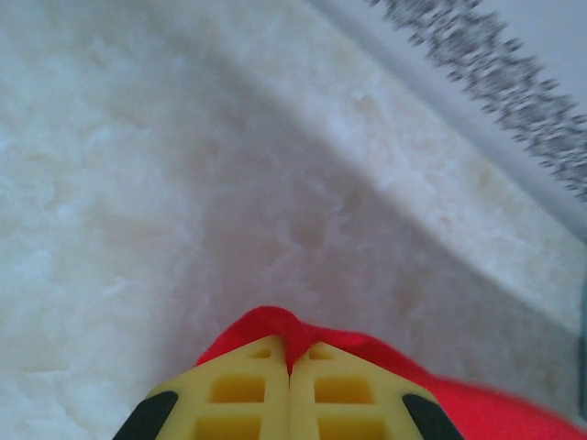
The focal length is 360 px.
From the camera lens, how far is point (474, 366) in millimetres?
406

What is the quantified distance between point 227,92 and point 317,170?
10.4cm

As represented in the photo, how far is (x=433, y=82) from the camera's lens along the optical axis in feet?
1.270

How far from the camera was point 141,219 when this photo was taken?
0.844 feet

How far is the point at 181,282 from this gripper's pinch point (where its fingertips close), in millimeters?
190

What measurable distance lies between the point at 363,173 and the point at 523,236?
272 millimetres

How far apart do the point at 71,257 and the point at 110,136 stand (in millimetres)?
87

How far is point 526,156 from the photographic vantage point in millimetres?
438

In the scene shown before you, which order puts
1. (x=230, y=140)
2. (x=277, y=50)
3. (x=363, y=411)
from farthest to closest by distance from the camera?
(x=277, y=50), (x=230, y=140), (x=363, y=411)

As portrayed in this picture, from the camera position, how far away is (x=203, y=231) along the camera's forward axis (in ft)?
0.910

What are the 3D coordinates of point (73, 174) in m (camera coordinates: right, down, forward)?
(-0.143, -0.033, 0.240)

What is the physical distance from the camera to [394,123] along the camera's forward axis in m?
0.381

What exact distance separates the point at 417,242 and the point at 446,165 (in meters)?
0.102

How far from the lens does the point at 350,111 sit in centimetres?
35.4

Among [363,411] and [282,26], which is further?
[282,26]

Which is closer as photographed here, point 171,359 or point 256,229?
point 171,359

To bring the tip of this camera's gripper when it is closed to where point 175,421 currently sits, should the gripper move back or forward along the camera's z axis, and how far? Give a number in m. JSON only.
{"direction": "back", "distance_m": 0.038}

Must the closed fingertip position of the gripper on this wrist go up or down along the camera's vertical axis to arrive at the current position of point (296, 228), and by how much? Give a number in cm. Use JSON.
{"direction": "up", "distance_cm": 2.9}

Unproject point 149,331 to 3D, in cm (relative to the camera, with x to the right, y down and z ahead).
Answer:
(-9.7, 7.6, 25.3)

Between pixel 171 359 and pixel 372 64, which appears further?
pixel 372 64

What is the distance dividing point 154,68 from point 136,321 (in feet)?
0.613

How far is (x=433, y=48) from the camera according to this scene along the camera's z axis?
34.9cm

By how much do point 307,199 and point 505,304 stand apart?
1.000 feet

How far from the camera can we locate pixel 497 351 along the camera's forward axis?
427mm

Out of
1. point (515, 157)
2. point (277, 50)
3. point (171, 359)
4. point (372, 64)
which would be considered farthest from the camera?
point (515, 157)

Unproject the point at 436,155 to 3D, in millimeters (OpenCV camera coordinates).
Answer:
(168, -77, 406)

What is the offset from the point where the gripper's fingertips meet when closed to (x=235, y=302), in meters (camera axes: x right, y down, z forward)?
(-0.042, 0.029, 0.190)
